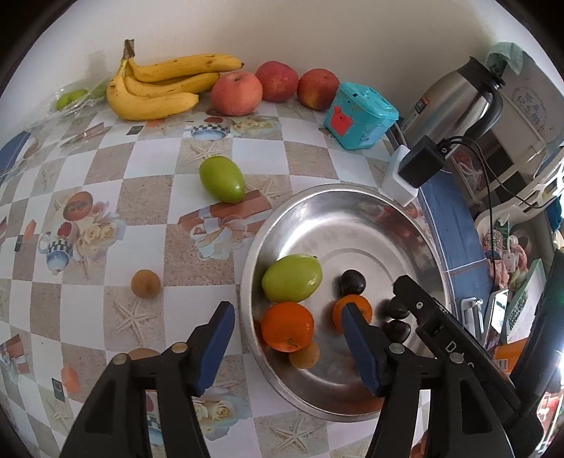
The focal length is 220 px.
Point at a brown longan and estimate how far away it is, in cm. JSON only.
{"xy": [145, 284], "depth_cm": 14.9}
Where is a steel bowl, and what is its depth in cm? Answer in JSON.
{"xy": [282, 226], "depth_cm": 19.2}
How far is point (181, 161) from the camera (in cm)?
21.8
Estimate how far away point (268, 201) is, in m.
0.228
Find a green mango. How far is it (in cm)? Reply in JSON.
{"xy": [222, 179], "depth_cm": 18.9}
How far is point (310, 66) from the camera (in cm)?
31.0
